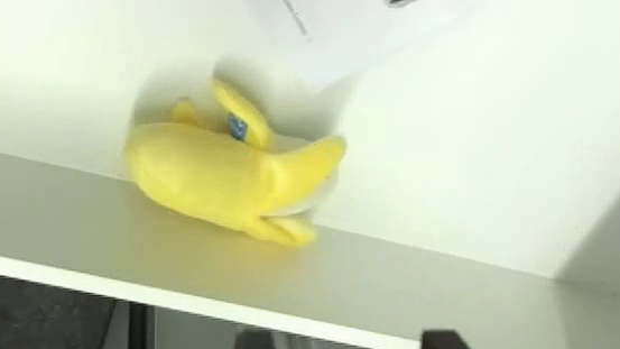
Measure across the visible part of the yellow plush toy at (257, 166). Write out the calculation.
Physical size ≈ 11.0 cm
Endpoints: (140, 125), (324, 190)
Apparent size = √((324 - 140)² + (190 - 125)²) = 195 px
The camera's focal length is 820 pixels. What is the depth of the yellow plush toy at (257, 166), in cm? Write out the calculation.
Depth = focal length · physical size / apparent size = 820 · 11.0 / 195 = 46.3 cm
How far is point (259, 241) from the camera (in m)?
0.502
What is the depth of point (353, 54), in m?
0.454
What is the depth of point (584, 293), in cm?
56.3
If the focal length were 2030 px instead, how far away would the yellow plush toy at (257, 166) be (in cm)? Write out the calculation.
Depth = focal length · physical size / apparent size = 2030 · 11.0 / 195 = 114.5 cm
